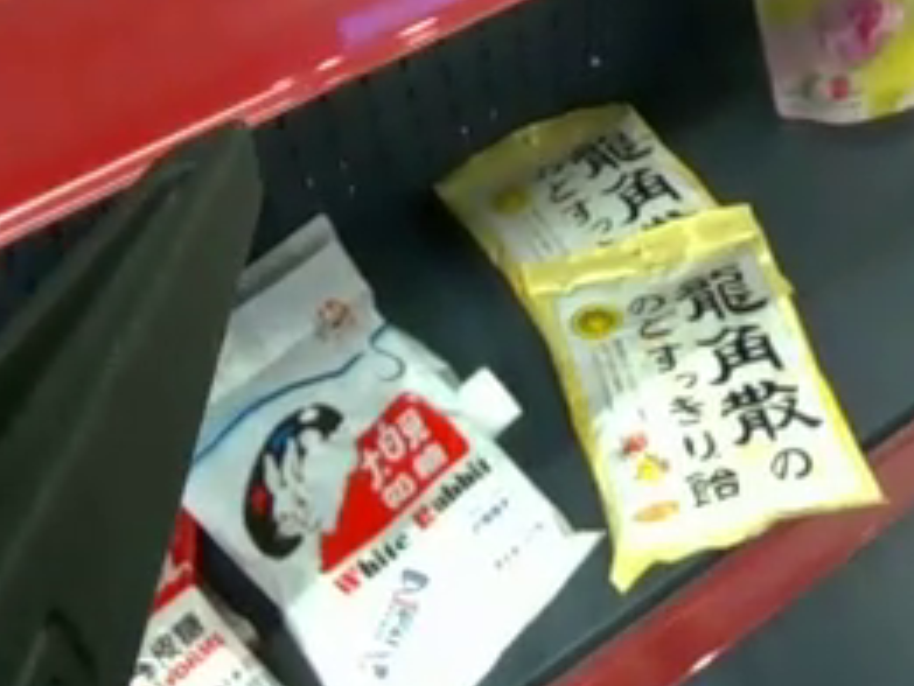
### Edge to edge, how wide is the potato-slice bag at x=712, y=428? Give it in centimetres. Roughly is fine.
13 centimetres

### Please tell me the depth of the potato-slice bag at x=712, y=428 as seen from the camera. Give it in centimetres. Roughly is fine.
57 centimetres

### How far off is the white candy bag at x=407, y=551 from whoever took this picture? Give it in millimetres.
529 millimetres

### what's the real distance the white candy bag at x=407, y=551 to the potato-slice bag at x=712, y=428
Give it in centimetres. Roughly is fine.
16 centimetres

